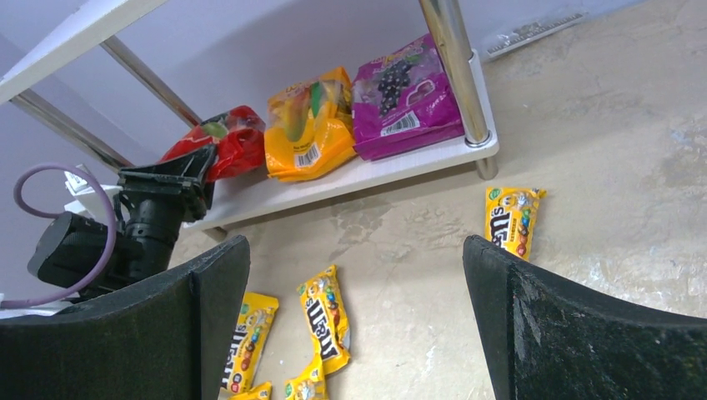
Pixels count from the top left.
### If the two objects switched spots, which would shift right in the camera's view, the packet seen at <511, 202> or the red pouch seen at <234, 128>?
the red pouch

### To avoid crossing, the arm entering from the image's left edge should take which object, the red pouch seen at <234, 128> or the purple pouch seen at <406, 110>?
the red pouch

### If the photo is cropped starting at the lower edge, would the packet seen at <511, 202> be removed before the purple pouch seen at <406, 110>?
yes

